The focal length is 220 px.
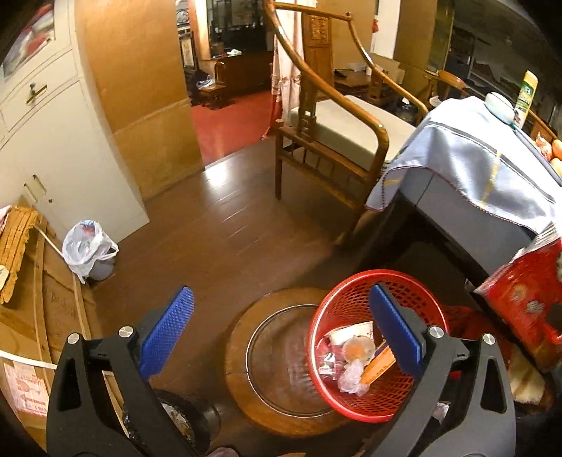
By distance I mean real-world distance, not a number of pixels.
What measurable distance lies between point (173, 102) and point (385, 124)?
116.3 cm

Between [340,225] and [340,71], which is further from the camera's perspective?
[340,71]

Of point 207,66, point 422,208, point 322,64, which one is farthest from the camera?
point 207,66

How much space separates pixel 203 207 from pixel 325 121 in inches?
30.77

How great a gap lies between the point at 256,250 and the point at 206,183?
1.986ft

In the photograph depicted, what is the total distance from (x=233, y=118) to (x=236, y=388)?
2.383 metres

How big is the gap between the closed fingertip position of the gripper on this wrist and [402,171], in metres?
0.183

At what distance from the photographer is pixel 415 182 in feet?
0.729

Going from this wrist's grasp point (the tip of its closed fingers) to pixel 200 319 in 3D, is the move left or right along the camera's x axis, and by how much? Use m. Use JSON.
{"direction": "left", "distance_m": 0.317}

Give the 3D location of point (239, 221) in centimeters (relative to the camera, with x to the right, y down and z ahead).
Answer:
(-21.5, -2.1, 107.3)

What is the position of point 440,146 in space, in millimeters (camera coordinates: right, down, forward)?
(162, -80, 166)

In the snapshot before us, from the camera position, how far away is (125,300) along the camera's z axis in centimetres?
74.3

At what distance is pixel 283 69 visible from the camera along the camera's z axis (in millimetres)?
1295

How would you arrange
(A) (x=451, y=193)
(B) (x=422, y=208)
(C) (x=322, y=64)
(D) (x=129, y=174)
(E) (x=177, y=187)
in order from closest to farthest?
1. (A) (x=451, y=193)
2. (B) (x=422, y=208)
3. (C) (x=322, y=64)
4. (D) (x=129, y=174)
5. (E) (x=177, y=187)

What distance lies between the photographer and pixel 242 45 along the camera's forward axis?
2.528 metres

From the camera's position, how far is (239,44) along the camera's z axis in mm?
2488

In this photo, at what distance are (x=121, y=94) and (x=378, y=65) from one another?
238.7 cm

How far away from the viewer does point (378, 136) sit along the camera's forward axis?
514 millimetres

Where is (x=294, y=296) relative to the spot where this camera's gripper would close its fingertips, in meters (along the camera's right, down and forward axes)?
(0.026, 0.112, 0.301)

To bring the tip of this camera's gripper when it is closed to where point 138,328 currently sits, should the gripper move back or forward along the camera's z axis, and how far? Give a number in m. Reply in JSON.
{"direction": "back", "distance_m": 0.066}

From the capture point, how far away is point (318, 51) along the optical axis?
708 millimetres

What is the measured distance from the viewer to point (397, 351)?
2.72 inches

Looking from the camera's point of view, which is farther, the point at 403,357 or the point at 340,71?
the point at 340,71

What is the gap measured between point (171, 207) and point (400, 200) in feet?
3.888

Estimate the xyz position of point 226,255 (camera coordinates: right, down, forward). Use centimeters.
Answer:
(-24.9, 13.4, 93.8)

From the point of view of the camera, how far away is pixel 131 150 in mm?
1019

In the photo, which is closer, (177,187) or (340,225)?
(340,225)
